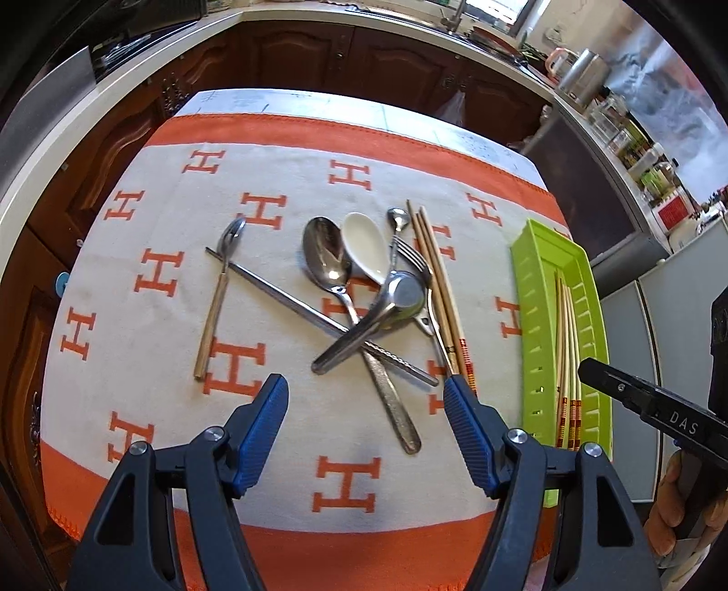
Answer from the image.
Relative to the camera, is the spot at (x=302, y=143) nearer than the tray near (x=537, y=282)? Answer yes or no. no
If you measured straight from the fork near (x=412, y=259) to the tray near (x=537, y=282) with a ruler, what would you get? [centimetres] 13.4 centimetres
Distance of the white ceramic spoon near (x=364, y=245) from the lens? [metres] 0.235 metres
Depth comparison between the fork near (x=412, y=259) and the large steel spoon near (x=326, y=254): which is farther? the fork
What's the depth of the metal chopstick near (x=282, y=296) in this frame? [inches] 8.5 inches
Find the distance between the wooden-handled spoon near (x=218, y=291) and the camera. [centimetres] 20.6 centimetres
